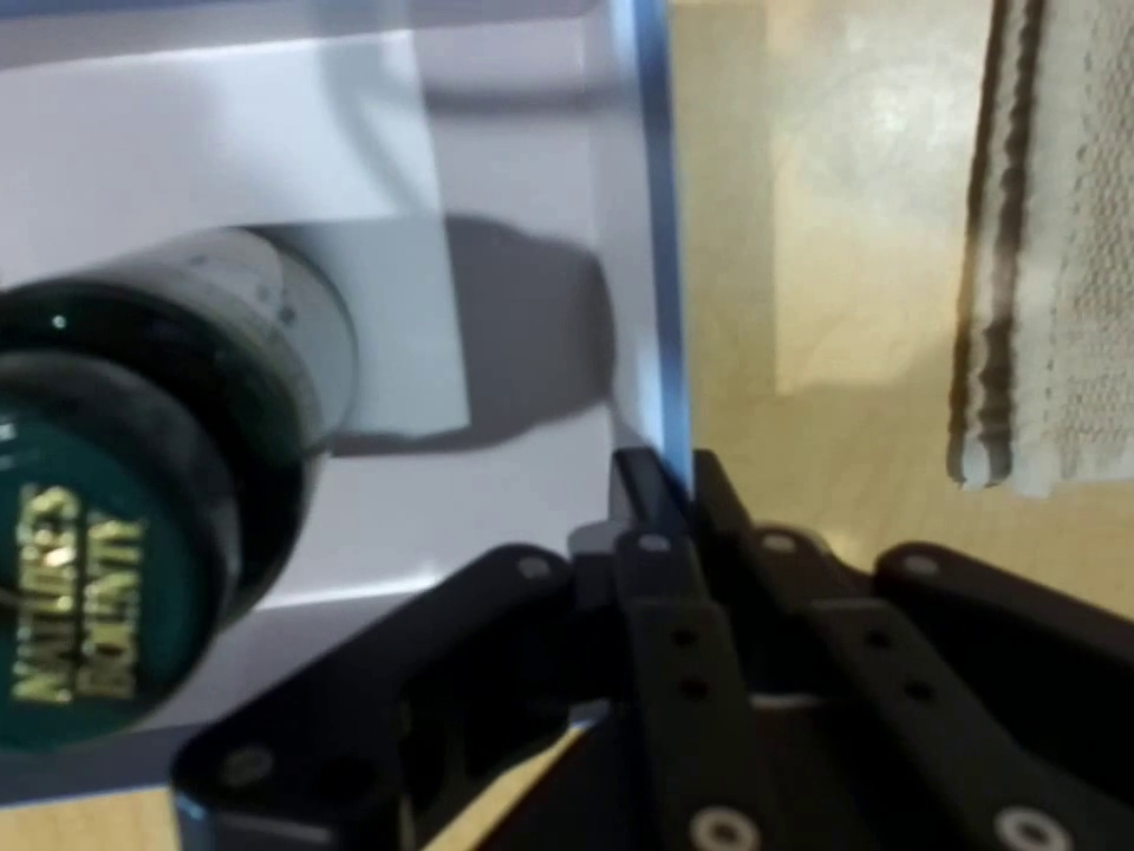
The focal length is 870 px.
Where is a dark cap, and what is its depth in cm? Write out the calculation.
Location: (8, 539)
Opposite edges: (5, 356), (5, 748)
Size in pixels = 748 - 356 = 392 px
True size: about 3.7 cm
Distance = focal length * true size / size in pixels = 870 * 3.7 / 392 = 8.2 cm
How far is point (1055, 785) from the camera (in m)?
0.074
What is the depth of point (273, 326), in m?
0.121
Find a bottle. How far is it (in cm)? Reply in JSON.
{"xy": [45, 506], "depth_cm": 7.6}
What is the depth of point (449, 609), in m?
0.110
